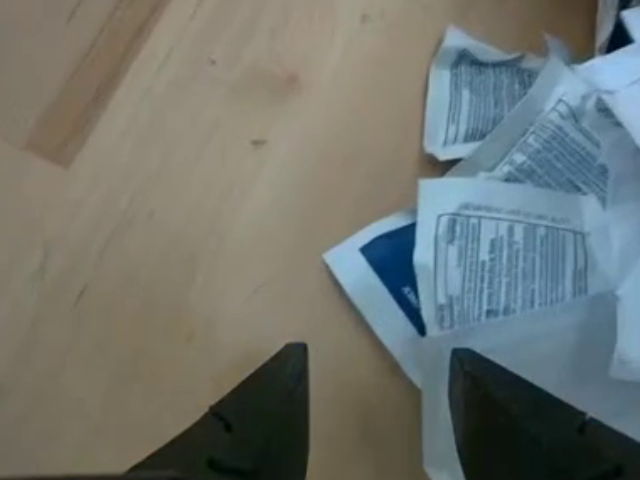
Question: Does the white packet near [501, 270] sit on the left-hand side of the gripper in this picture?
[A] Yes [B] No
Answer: B

